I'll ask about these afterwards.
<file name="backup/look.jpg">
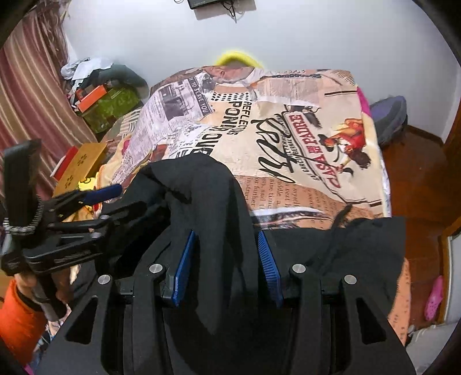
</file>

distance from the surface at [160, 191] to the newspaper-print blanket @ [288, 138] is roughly 12.1 in
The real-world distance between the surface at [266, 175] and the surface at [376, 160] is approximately 13.7 in.
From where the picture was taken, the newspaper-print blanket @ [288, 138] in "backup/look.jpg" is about 14.7 in away.
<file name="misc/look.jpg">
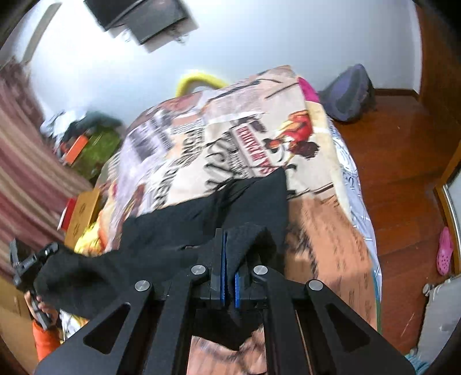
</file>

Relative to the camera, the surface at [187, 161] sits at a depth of 17.9 in.
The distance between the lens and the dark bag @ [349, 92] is 32.1 in.
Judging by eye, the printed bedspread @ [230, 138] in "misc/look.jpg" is 19.6 in from the camera.
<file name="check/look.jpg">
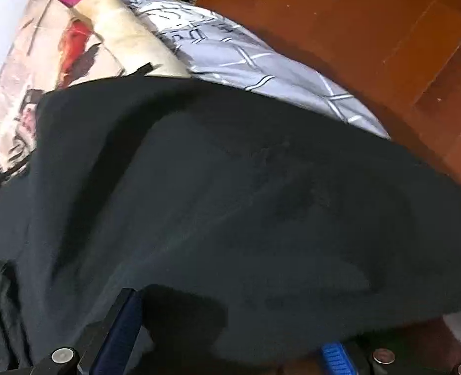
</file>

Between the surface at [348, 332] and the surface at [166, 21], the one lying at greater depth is the surface at [166, 21].
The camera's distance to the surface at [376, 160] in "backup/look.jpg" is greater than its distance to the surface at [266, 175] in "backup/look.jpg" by 3.1 in.
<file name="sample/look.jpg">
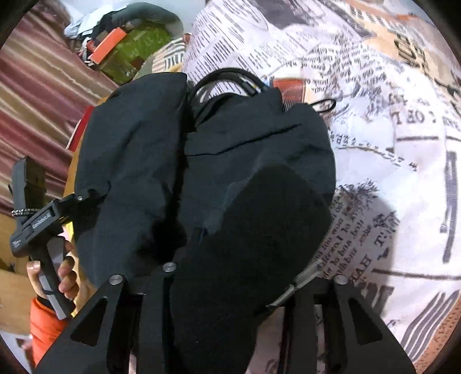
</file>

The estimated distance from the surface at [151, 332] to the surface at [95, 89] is 63.5 in.
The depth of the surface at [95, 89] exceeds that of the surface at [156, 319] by 35.8 in.
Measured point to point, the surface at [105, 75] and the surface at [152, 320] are 64.5 in apart.
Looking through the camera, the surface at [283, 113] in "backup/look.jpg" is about 17.1 in away.
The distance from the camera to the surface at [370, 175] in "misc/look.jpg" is 28.9 in.
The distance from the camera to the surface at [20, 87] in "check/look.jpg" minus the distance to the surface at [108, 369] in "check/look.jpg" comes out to 16.5 in.
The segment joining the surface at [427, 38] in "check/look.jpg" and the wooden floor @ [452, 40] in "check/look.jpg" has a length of 2.5 in.
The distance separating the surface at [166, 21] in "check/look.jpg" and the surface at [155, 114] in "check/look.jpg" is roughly 14.2 in.
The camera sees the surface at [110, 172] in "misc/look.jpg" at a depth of 40.0 in.
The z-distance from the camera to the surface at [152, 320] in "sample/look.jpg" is 1.8 in.
